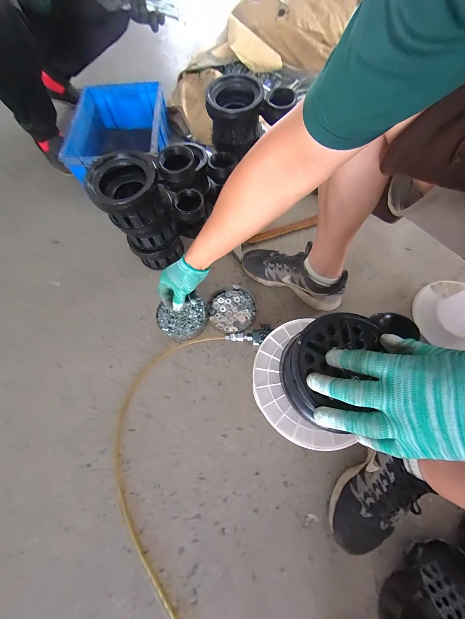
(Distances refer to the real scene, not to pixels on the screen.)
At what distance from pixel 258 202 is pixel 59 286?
647 millimetres

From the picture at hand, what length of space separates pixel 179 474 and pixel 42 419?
340 mm

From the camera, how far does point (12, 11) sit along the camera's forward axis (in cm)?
52.0

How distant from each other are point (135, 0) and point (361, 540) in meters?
1.345

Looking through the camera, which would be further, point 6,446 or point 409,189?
point 6,446

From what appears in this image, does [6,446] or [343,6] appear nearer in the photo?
[6,446]

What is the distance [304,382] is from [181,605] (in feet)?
1.654

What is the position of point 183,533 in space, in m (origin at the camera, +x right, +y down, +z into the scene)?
(-0.097, 0.449, 0.453)

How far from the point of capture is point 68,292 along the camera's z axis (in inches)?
26.00

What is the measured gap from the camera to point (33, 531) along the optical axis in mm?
450

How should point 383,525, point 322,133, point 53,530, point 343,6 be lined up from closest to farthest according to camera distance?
point 322,133, point 383,525, point 53,530, point 343,6

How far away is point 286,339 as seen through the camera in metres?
0.377

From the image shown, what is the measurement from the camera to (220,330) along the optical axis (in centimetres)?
59.7

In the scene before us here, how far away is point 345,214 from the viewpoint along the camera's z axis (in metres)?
0.423

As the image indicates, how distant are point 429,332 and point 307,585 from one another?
621 millimetres

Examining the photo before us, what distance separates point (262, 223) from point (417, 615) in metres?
0.702

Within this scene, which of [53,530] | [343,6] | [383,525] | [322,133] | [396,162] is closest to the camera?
[322,133]

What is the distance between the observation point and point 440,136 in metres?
0.286

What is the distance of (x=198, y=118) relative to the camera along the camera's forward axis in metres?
0.857

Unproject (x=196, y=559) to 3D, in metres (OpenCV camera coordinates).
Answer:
(-0.070, 0.484, 0.436)

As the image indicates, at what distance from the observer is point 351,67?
0.199m

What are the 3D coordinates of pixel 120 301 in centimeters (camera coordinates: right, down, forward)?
(-32.2, -2.3, 65.3)

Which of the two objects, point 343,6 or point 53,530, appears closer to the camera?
point 53,530
